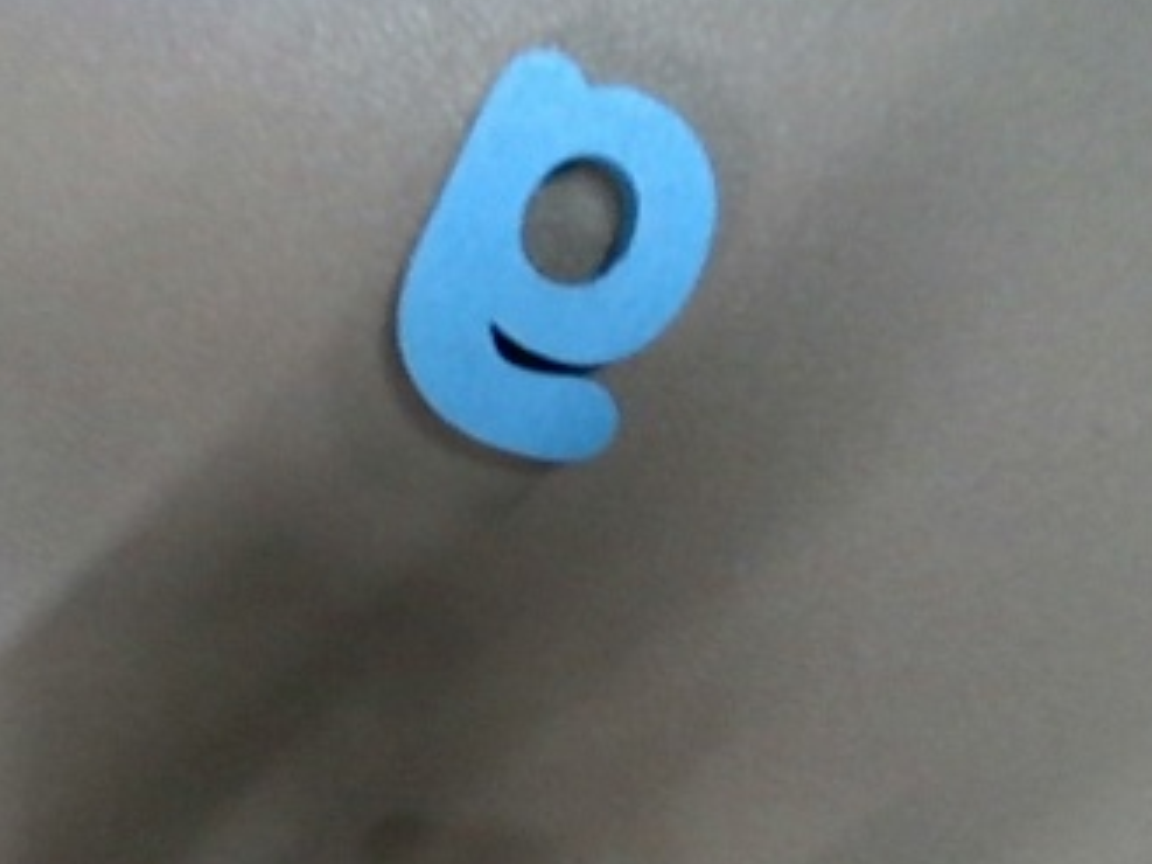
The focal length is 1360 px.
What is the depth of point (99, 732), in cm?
13.7
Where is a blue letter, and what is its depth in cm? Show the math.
Location: (505, 341)
Edges: (473, 438), (638, 91)
Apparent span = √((638 - 473)² + (438 - 91)²) = 384 px
Real span ≈ 3.3 cm
Depth = focal length × real span / apparent span = 1360 × 3.3 / 384 = 11.7 cm
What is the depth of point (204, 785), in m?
0.138
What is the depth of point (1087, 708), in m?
0.135
